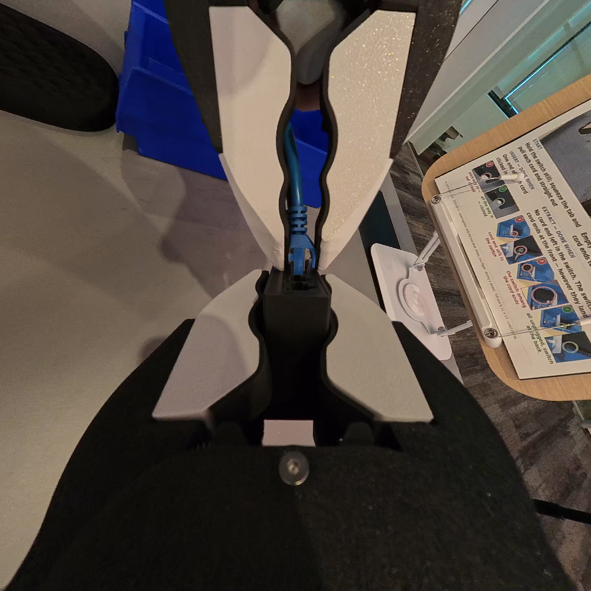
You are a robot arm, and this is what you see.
What is the distance between the camera and pixel 432,482?
Answer: 0.047 m
quick check: pixel 530,359 or pixel 464,404 closer to cam?
Answer: pixel 464,404
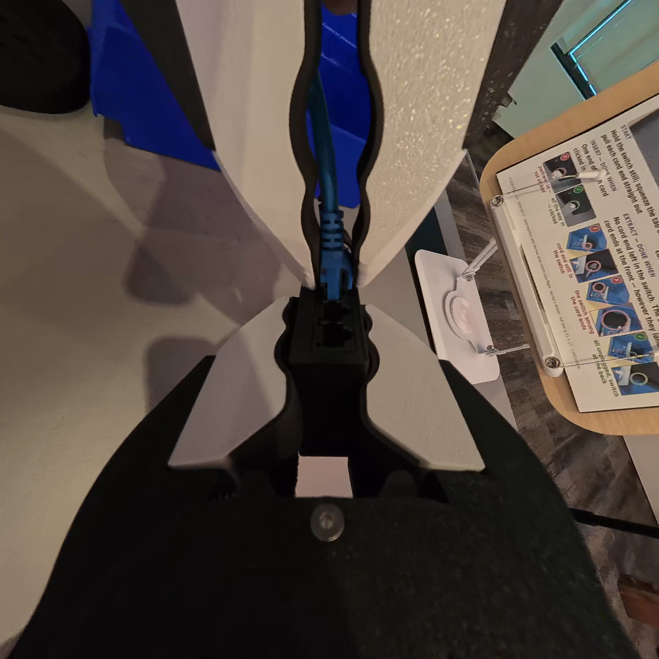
What is the distance between the camera and pixel 582,390?
Answer: 0.277 m
quick check: pixel 656,207 or pixel 204,437 closer to cam?
Answer: pixel 204,437
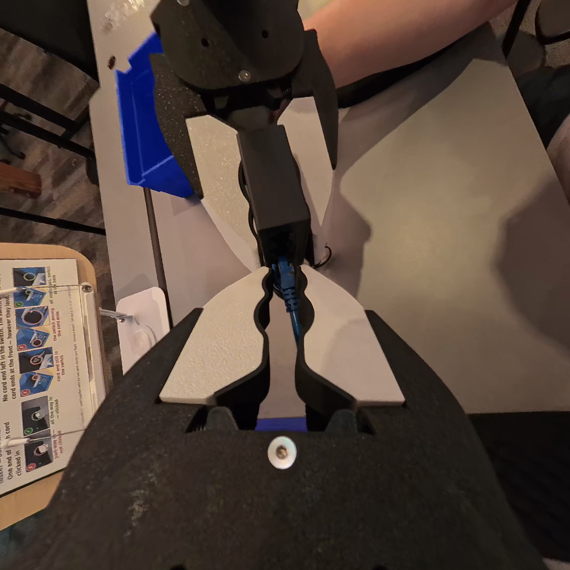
What is the distance between the camera and pixel 525,347?
Answer: 0.247 m
quick check: pixel 85,214 or pixel 15,86 closer to cam?
Answer: pixel 85,214
